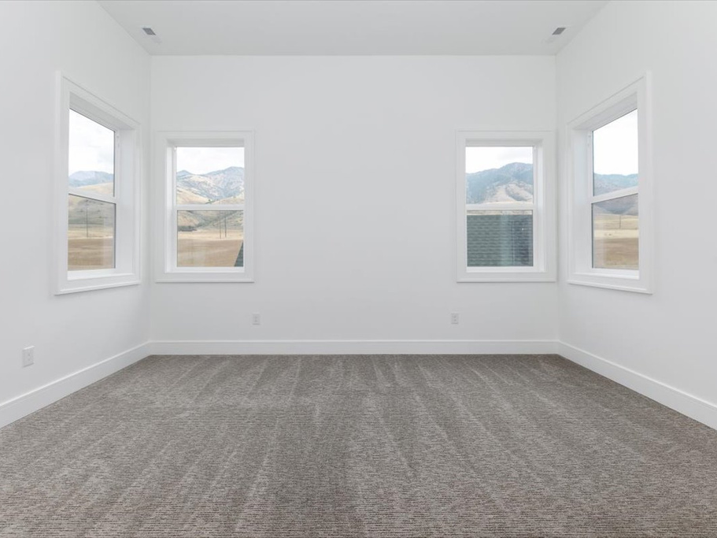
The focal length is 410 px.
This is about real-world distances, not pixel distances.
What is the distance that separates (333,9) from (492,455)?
11.6 ft

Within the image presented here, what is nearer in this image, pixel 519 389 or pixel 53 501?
pixel 53 501

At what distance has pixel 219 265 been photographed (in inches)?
174

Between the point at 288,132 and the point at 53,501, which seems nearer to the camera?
the point at 53,501

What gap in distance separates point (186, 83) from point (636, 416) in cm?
483

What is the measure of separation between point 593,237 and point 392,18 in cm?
275

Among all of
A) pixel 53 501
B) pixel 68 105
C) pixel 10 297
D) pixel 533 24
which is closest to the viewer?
pixel 53 501

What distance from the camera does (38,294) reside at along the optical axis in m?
2.72

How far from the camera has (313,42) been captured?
4.03 meters

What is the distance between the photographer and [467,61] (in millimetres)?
4322

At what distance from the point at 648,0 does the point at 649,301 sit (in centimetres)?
214

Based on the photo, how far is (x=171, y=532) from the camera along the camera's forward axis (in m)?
1.44

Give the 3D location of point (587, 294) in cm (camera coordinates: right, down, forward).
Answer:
(209, 24, 380)

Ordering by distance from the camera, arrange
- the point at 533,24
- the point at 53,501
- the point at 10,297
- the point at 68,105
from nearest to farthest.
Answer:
the point at 53,501
the point at 10,297
the point at 68,105
the point at 533,24

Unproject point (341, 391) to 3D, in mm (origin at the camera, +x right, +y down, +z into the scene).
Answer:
(-131, 909, 3062)

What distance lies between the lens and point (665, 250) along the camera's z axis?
2837 millimetres

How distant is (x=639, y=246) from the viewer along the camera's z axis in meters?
3.07

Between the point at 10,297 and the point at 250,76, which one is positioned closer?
the point at 10,297

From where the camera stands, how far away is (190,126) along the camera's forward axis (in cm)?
427

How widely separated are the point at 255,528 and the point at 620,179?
3734mm

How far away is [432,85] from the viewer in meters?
4.32

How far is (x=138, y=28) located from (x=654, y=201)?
4.51 metres

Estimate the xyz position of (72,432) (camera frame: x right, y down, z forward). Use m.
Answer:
(-1.63, 0.93, 2.31)
